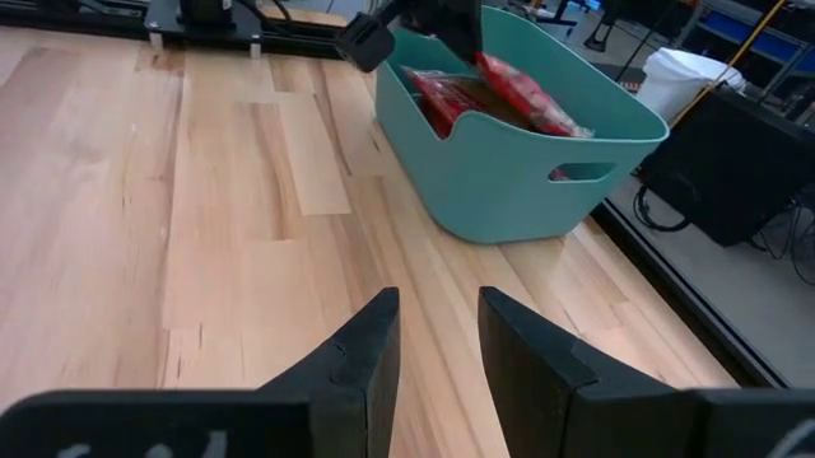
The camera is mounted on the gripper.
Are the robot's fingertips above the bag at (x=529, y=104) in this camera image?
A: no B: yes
A
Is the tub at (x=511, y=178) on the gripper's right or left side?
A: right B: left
A
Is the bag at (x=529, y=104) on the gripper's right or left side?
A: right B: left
A
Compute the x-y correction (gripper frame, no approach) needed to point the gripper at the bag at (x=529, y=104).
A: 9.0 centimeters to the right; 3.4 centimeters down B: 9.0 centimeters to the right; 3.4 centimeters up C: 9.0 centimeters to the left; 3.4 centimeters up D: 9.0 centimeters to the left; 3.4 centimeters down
B
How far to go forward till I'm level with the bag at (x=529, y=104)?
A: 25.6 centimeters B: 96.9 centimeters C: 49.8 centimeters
A
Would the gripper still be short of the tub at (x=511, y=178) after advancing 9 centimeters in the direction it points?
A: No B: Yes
B
